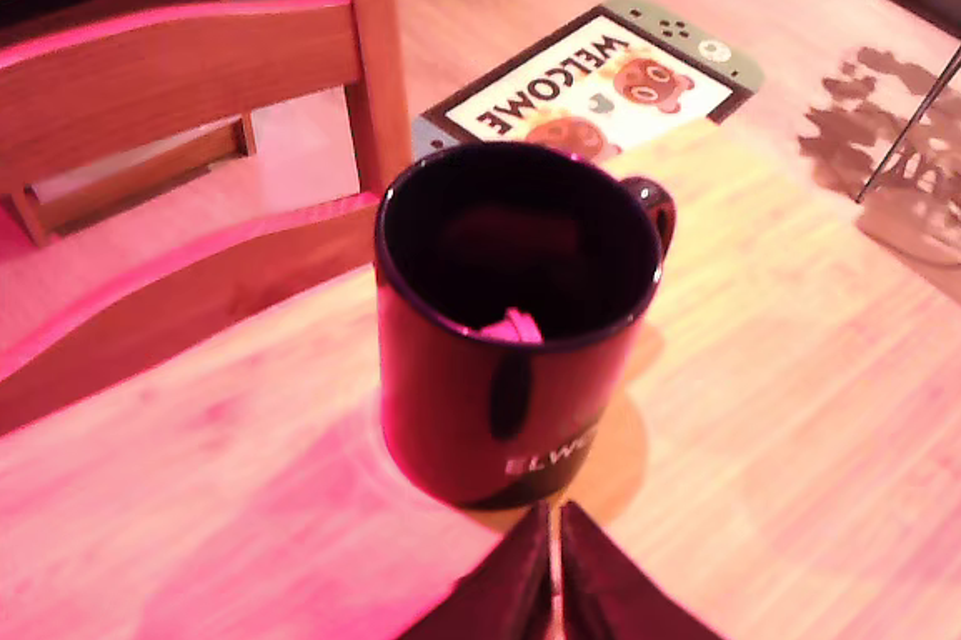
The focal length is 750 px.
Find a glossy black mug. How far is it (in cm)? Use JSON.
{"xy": [493, 232], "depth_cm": 25.3}
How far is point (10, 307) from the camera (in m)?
1.132
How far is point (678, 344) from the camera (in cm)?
32.0
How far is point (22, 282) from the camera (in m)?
1.160
